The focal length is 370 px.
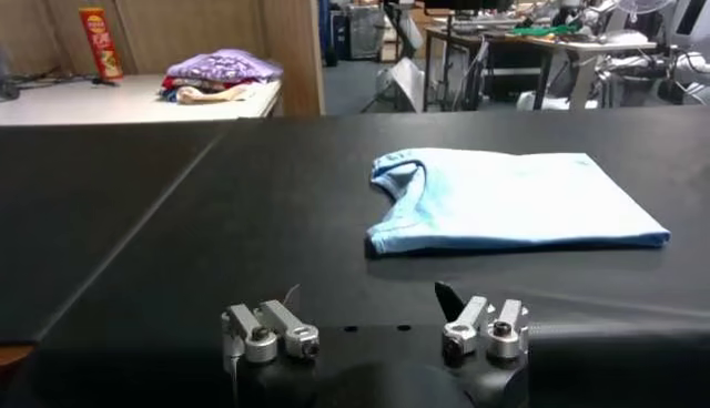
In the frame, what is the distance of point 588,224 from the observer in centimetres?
37.1

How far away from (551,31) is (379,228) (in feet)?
6.308

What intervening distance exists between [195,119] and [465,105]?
197.6cm

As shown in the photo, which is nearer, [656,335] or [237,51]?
[656,335]

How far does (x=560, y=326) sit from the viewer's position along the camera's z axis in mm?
271

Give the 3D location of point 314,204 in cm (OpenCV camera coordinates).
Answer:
(-5.0, -0.1, 44.4)

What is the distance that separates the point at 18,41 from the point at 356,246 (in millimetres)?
1628

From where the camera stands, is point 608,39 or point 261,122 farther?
point 608,39

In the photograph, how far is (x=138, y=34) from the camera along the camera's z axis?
129.5cm

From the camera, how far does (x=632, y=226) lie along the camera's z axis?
0.366 meters

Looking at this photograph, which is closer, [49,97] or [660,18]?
[49,97]

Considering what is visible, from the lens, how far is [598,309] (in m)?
0.286

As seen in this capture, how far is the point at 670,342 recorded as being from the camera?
0.860 ft

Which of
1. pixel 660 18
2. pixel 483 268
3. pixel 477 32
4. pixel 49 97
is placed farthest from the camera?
pixel 477 32

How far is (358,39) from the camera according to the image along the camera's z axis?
576.3cm

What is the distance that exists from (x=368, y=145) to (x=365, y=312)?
1.202 ft

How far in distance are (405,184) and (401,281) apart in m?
0.159

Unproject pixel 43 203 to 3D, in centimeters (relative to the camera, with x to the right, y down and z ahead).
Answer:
(-39.9, -0.2, 46.1)

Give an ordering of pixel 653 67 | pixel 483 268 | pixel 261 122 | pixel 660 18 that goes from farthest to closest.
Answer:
pixel 660 18 > pixel 653 67 > pixel 261 122 > pixel 483 268

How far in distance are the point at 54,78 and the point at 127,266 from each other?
1.278 m

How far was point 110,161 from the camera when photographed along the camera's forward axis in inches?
22.78

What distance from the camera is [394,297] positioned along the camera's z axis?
12.08 inches

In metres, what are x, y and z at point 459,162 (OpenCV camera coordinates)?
(0.127, -0.052, 0.444)
